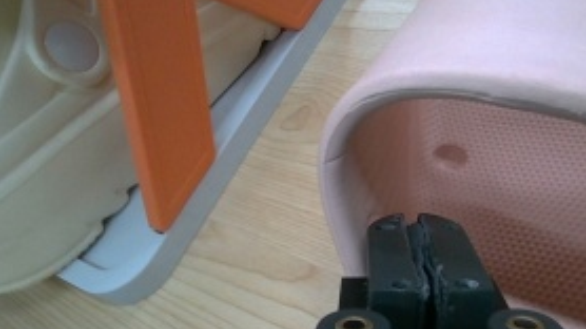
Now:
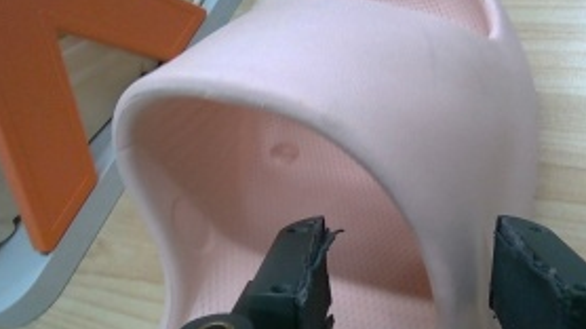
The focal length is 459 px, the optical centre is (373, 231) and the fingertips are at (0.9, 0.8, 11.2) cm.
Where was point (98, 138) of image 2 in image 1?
[215, 106]
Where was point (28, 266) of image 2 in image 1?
[143, 244]
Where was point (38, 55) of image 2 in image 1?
[175, 15]
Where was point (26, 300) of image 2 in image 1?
[140, 279]
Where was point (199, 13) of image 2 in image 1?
out of view
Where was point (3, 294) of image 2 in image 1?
[117, 269]
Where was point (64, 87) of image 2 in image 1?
[195, 53]
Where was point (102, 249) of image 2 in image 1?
[214, 232]
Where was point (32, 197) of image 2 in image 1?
[155, 172]
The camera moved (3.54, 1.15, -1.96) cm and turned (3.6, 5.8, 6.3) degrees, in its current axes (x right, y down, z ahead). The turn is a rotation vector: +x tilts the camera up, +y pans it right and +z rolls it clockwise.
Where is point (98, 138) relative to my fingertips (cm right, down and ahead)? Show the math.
Same point in image 1: (215, 106)
Lens distortion: small
With the camera's turn undone = (215, 106) rotated by (-3.6, -5.8, -6.3) degrees = (152, 153)
Shift in x = 152 - 98 = 54 px
Pixels from centre = 152 - 373 = -221 px
Depth = (focal length * move right - pixels from centre * move ahead) / shift = (459 * 3.54 - (-221) * (-1.96)) / 54 = (1624.86 - 433.16) / 54 = 1191.7 / 54 = 22.1 cm
Right of the camera = (x - centre x) * depth / focal length = (98 - 373) * 22.1 / 459 = -13.2 cm
Down from the camera = (y - centre y) * depth / focal length = (138 - 231) * 22.1 / 459 = -4.5 cm
From the fingertips = (right, down, depth) - fingertips = (-13.2, -4.5, 22.1) - (0.9, 0.8, 11.2) = (-14.1, -5.3, 10.9) cm
Would the fingertips close on that exact spot? no
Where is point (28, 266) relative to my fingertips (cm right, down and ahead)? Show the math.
Same point in image 1: (143, 244)
Lens distortion: small
With the camera's turn undone = (143, 244) rotated by (-3.6, -5.8, -6.3) degrees = (85, 304)
Shift in x = 85 - 28 = 57 px
Pixels from centre = 85 - 373 = -288 px
Depth = (focal length * move right - pixels from centre * move ahead) / shift = (459 * 3.54 - (-288) * (-1.96)) / 57 = (1624.86 - 564.48) / 57 = 1060.38 / 57 = 18.6 cm
Right of the camera = (x - centre x) * depth / focal length = (28 - 373) * 18.6 / 459 = -14.0 cm
Down from the camera = (y - centre y) * depth / focal length = (266 - 231) * 18.6 / 459 = 1.4 cm
From the fingertips = (right, down, depth) - fingertips = (-14.0, 1.4, 18.6) - (0.9, 0.8, 11.2) = (-14.9, 0.6, 7.4) cm
Would the fingertips close on that exact spot? no
